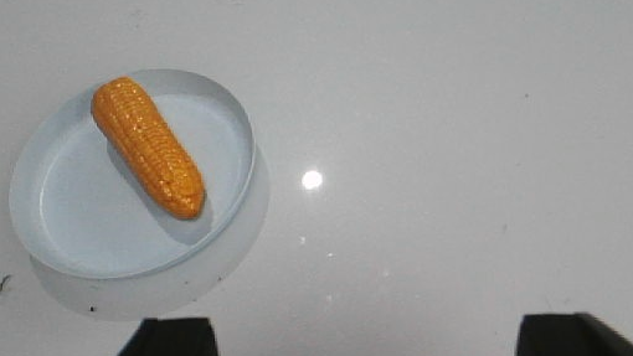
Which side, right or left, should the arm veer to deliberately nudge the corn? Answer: left
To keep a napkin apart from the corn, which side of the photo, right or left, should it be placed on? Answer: right
